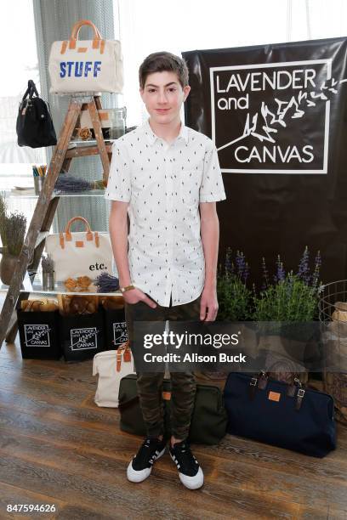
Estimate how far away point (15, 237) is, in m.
3.15
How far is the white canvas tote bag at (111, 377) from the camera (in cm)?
260.7
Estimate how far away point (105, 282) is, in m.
2.97
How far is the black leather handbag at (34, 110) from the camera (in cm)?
285.0
